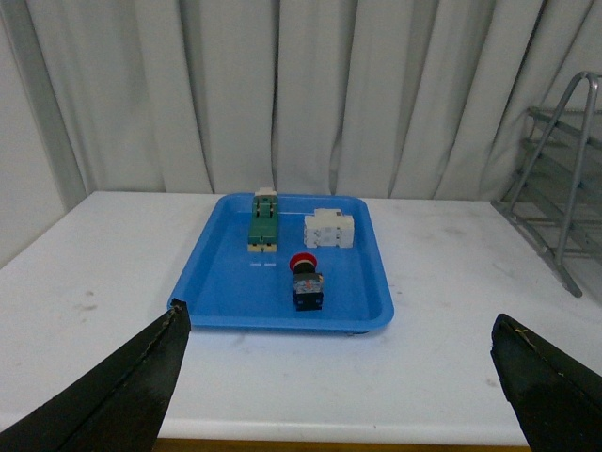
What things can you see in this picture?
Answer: I can see a blue tray or mat holding a green object, a white blocky object and a black object with a red round part, plus a white table, pale curtains, a grey metal rack and two black gripper fingers.
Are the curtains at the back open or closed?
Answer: The curtains are drawn closed across the back.
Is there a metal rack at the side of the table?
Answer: Yes, there is a grey metal rack on the right.
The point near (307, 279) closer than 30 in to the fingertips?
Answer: yes
